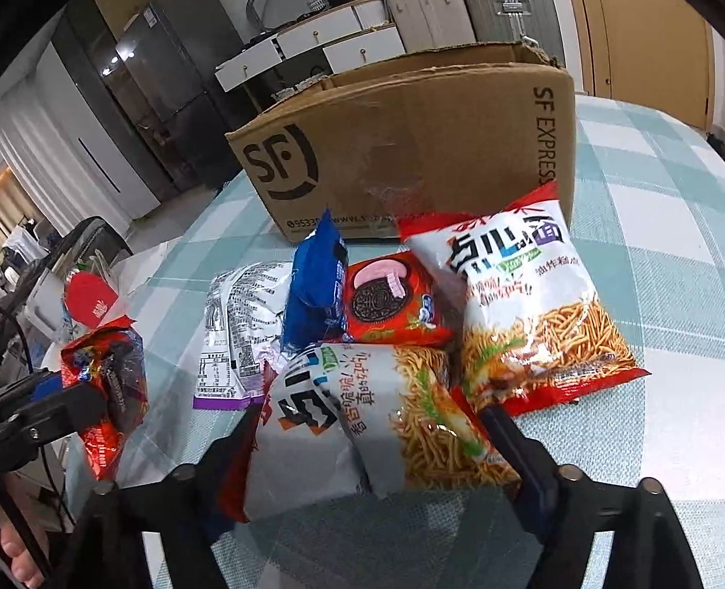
[request] Camera-to-point at 505,111 range?
A: 0.174 meters
B: 0.358 meters
C: 0.121 meters
D: 0.249 meters
[reply] C
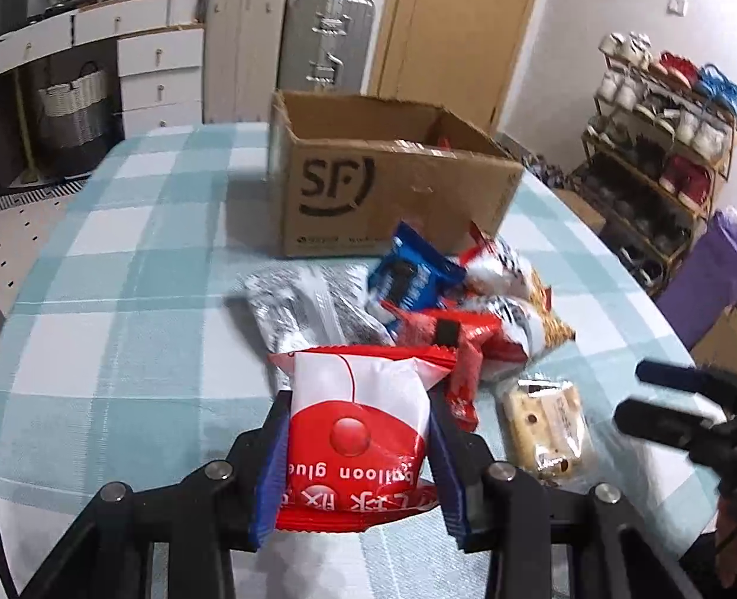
[request] Camera-to-point at 624,156 range?
A: 2.029 meters
B: 1.385 meters
[reply] B
